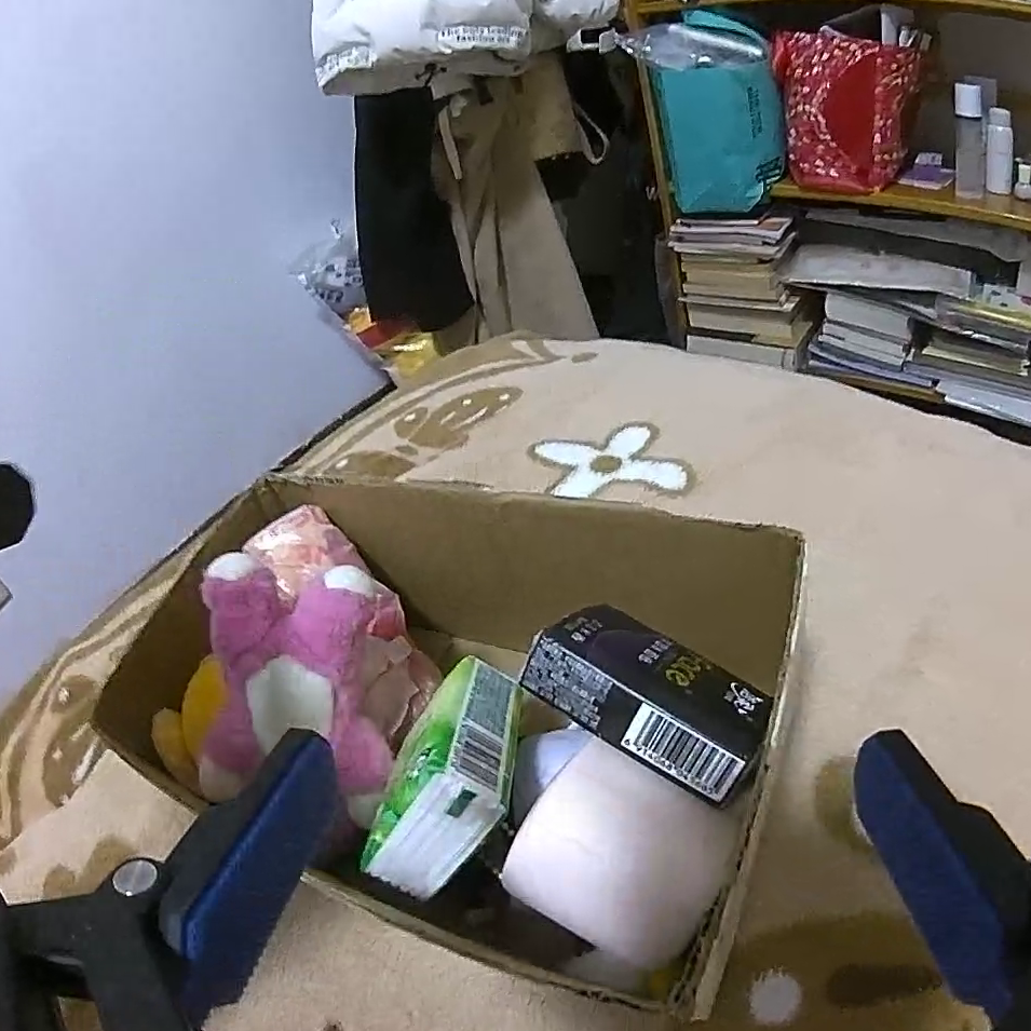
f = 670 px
| box (x, y) | (482, 537) |
| sensor-to-plush toy seen at (285, 665) distance | 21 cm |
| camera depth of the green pack | 18 cm |
| dark pack in frame | Yep |
